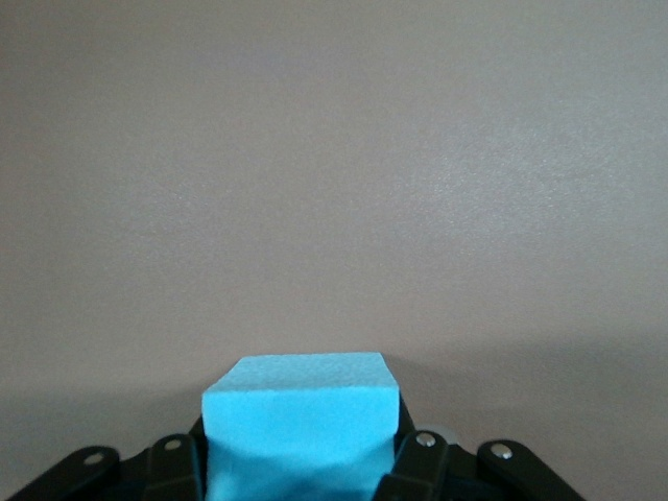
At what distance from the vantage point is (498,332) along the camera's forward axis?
181 mm

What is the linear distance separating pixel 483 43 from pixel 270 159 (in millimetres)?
117

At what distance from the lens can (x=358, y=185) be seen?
187 mm

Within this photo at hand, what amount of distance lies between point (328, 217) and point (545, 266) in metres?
0.10

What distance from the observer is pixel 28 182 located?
0.616ft

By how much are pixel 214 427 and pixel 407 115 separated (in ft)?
0.50

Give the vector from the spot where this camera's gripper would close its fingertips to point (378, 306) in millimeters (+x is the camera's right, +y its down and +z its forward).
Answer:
(30, -35, 18)

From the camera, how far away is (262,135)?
0.622 feet

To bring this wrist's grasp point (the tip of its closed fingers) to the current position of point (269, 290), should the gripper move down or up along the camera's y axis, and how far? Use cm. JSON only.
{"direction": "up", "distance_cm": 4.2}

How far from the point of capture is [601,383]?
0.18 meters

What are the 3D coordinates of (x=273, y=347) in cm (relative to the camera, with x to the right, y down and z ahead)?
(-2.8, 4.2, 18.0)

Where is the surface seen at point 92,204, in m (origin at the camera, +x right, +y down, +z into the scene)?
(-0.114, -0.022, 0.187)

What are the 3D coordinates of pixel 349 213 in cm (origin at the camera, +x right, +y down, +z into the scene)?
(0.6, -1.8, 18.6)

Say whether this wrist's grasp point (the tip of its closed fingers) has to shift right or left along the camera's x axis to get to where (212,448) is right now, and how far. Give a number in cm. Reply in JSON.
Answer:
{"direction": "left", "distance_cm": 2.6}

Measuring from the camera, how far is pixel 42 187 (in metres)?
0.19

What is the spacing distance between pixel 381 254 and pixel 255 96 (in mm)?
96

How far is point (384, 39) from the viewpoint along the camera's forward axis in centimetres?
19.5

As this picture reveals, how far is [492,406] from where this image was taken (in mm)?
178

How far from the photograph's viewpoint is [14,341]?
7.11 inches

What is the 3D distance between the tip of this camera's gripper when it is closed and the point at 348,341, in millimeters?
30

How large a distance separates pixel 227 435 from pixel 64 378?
11.1 centimetres

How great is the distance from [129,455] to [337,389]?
0.12m
